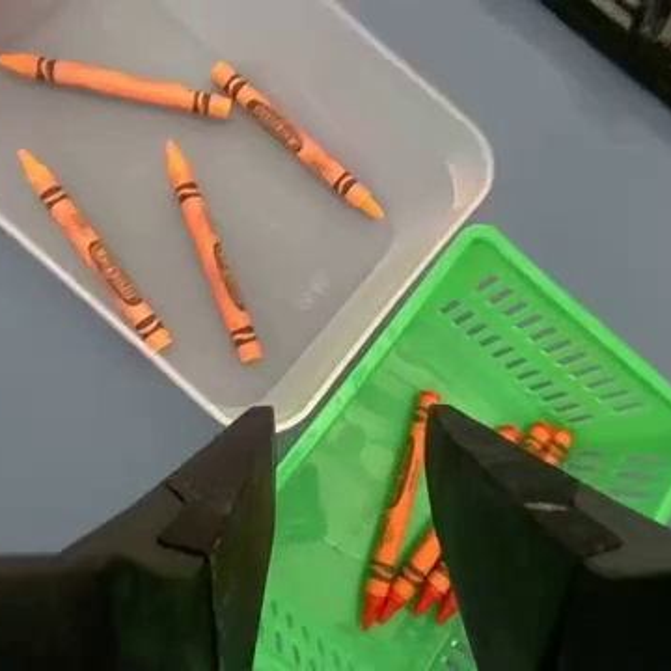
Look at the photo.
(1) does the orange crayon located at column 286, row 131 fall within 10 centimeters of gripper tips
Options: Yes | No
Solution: No
